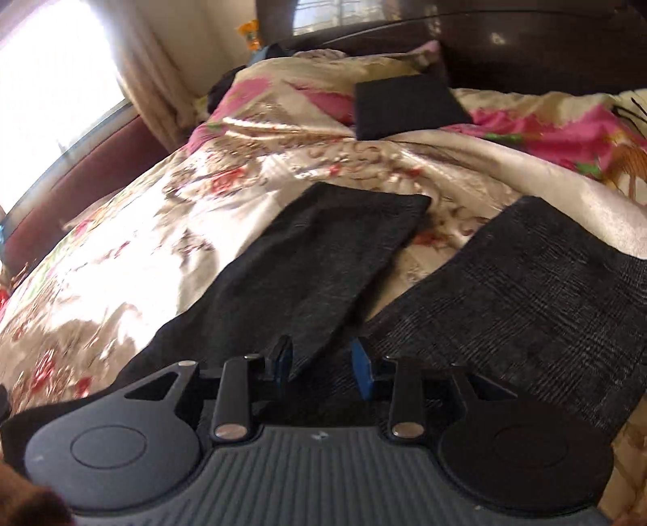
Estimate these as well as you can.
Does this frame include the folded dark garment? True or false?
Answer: true
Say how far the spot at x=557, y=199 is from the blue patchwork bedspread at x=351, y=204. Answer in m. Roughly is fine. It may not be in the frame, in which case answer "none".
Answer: none
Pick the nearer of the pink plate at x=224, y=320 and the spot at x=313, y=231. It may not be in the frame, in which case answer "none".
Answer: none
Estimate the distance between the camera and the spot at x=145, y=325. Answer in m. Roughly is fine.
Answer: Around 0.28 metres.
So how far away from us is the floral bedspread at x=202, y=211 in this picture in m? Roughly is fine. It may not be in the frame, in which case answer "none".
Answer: 0.47 metres, roughly.
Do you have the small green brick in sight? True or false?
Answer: false
